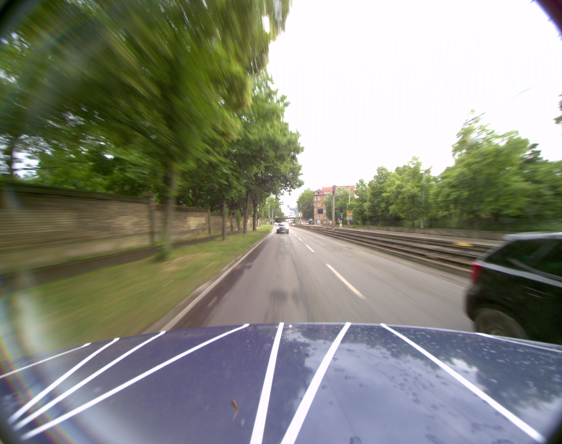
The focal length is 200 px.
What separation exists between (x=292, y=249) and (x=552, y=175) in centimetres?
2177

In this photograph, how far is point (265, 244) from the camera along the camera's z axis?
14.8 m

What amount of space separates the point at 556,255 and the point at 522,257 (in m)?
0.21

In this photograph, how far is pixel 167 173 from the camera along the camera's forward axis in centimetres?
593

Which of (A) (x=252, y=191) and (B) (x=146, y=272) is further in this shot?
(A) (x=252, y=191)

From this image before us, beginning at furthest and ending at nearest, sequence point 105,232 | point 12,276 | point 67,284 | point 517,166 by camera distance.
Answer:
point 517,166 → point 105,232 → point 12,276 → point 67,284

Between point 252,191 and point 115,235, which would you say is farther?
point 252,191

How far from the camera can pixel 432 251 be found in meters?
3.17

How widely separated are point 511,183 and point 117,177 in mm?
41393

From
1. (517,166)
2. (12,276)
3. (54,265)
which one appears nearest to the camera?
(12,276)

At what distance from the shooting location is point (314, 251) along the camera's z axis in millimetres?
10875

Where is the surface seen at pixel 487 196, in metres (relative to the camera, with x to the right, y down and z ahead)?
(20.02, -2.72, 19.25)

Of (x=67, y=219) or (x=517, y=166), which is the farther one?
(x=517, y=166)

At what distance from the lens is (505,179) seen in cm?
1790

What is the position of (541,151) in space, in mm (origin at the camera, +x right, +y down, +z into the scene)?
(27691, -7741, 21089)

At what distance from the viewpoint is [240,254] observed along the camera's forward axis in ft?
30.5

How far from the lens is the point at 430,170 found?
28.9m

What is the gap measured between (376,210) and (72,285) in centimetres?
4422

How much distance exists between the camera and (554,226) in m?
19.0

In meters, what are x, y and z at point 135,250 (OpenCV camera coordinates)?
(-7.37, 1.32, 9.92)

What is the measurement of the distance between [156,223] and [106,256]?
324 cm

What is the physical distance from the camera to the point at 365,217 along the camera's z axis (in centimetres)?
5891

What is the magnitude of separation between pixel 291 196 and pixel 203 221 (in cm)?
1411
